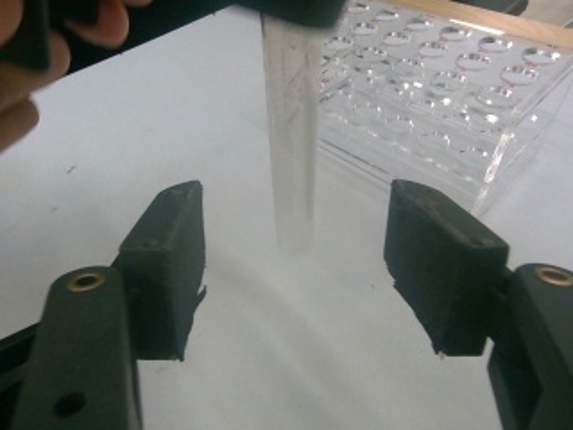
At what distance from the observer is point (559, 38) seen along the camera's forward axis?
39.9cm

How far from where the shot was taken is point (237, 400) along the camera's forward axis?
6.74 inches

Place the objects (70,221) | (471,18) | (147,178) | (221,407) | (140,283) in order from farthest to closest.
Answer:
(471,18) → (147,178) → (70,221) → (221,407) → (140,283)

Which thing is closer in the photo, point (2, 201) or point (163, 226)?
point (163, 226)

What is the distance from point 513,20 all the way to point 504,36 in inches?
10.44

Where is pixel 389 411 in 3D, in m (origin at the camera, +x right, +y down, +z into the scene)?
(0.043, 0.082, 0.165)

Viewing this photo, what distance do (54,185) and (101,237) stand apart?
0.07m

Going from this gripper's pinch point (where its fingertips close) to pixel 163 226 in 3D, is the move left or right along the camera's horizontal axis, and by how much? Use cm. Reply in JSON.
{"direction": "left", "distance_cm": 2.9}

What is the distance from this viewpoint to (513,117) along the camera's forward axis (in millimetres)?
176

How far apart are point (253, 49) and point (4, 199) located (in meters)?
0.26

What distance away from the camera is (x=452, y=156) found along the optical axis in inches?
8.34

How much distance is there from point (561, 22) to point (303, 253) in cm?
224.5

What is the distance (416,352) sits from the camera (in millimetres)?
181

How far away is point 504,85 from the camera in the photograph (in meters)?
0.19

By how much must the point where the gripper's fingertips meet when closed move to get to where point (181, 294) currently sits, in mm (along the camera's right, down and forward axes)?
(-25, 10, -32)

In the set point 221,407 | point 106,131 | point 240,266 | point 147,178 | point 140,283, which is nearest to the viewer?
point 140,283

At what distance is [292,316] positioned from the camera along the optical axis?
0.20 m

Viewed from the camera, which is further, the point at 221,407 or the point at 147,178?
the point at 147,178

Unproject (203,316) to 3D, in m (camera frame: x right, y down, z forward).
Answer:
(-0.043, 0.052, 0.200)

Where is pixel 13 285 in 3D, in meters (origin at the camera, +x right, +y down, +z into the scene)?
(-0.160, 0.041, 0.219)

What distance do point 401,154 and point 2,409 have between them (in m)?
0.22

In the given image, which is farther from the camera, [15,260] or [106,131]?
[106,131]

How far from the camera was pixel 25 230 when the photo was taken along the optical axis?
24.7 centimetres

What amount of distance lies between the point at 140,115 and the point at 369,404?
0.922 ft

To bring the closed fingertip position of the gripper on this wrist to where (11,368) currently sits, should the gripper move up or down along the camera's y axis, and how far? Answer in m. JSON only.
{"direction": "down", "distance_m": 0.020}

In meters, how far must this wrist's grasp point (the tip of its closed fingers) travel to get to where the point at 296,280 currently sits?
0.10

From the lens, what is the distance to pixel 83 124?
325mm
